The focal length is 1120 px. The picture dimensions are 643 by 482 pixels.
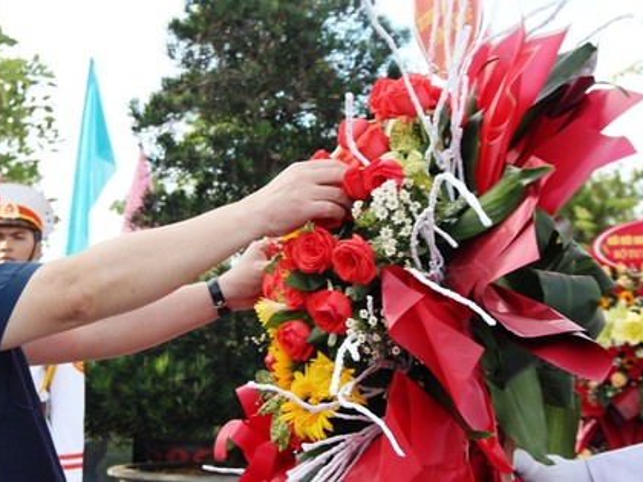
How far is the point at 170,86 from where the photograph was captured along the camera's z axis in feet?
22.2

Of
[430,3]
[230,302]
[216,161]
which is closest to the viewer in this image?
[430,3]

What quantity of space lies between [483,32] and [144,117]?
15.7 feet

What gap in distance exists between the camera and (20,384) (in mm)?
2256

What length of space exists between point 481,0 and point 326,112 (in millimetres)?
4731

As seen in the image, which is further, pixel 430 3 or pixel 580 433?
pixel 580 433

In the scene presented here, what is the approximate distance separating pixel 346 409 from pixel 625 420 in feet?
16.7

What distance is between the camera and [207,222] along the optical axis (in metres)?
2.00

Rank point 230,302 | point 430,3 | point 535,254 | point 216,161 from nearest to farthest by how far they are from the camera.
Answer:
point 535,254
point 430,3
point 230,302
point 216,161

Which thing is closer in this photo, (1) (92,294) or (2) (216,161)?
(1) (92,294)

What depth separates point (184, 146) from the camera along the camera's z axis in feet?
21.6

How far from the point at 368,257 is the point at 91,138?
22.9 ft

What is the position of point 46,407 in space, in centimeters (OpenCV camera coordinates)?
(-136, 82, 546)

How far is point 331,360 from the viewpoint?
2.01 metres

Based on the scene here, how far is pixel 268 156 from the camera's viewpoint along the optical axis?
6.66 meters

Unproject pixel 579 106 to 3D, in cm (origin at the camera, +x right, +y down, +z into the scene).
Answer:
(48, -25, 210)

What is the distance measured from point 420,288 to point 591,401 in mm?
4945

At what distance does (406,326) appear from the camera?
186 centimetres

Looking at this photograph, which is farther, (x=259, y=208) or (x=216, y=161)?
(x=216, y=161)

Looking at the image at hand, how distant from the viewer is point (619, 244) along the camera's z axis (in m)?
10.1

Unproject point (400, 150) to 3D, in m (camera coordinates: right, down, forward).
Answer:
(0.14, -0.16, 2.05)

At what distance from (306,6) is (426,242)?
5119mm

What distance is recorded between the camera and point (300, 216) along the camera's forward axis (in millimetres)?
1970
